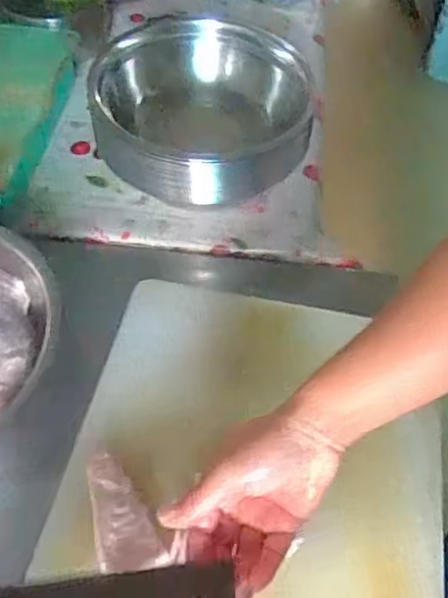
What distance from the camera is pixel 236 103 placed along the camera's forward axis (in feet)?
2.561

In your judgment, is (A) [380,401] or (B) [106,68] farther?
(B) [106,68]

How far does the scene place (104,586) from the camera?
0.441 metres

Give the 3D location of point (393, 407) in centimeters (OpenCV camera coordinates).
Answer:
(11.2, 6.9, 42.0)

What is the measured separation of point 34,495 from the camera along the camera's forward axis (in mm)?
602

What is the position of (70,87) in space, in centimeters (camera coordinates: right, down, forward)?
(-20.3, -28.0, 81.8)

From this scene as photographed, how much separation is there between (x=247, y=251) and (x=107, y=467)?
274mm

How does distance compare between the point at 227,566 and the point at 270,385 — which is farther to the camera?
the point at 270,385

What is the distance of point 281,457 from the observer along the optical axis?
0.422m

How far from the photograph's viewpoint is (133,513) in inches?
20.96

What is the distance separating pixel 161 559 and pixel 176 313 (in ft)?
0.724

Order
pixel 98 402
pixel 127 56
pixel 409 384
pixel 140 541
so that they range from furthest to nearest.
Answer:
pixel 127 56 > pixel 98 402 > pixel 140 541 > pixel 409 384

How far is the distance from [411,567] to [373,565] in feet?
0.098

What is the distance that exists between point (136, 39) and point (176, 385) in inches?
15.30

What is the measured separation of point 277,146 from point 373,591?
0.489 metres

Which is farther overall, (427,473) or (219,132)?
(219,132)

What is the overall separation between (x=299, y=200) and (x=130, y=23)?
43.4cm

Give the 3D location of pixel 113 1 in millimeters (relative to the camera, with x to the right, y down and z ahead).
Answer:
(-174, -463, 938)

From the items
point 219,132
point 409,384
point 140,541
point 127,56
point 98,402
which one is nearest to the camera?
point 409,384

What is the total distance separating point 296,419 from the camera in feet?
1.389

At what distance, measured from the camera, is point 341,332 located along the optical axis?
65.9 centimetres

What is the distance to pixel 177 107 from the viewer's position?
0.748 m

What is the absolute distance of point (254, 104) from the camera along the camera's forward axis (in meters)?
0.789
